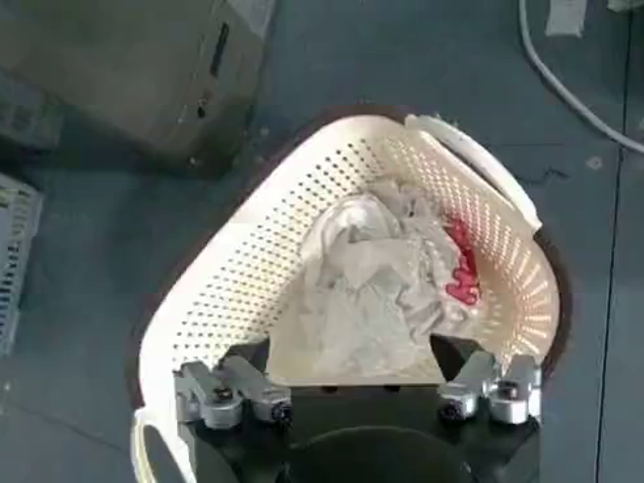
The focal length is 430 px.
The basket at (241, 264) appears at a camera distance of 18.6 in.
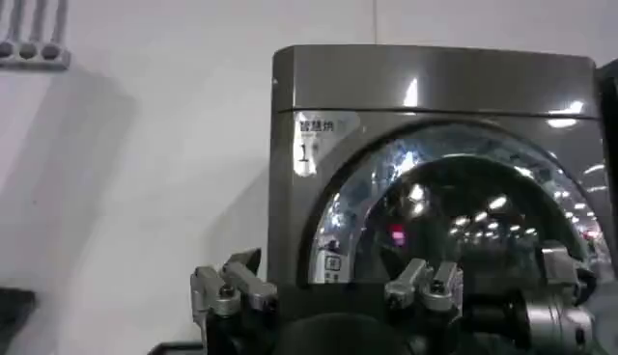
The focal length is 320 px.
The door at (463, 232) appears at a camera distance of 24.4 in.
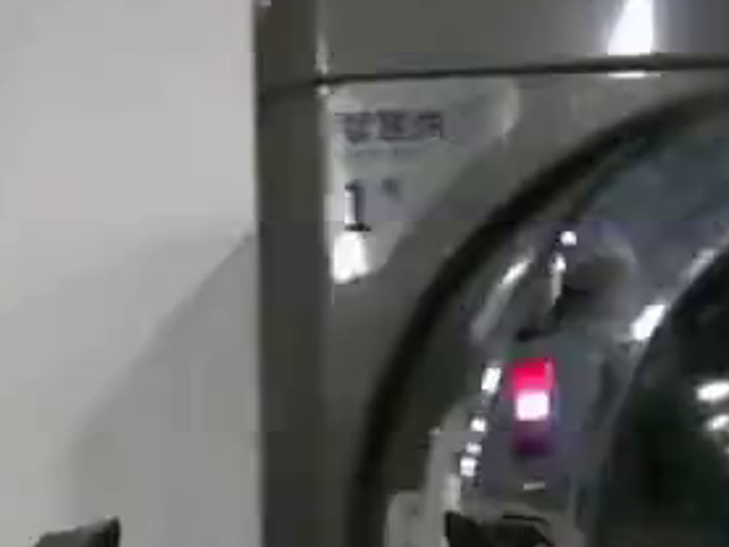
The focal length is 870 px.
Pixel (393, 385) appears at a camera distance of 20.8 in.
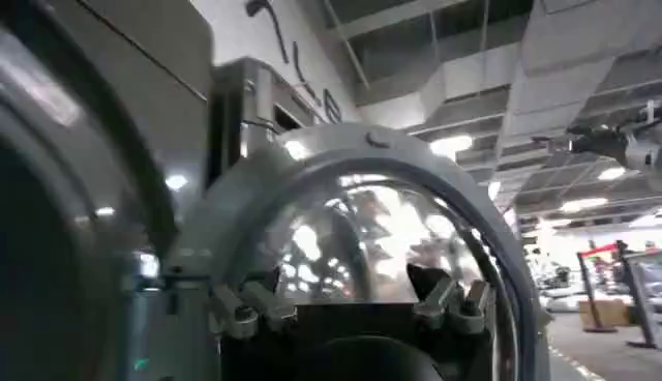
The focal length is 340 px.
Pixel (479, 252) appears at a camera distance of 18.2 in.
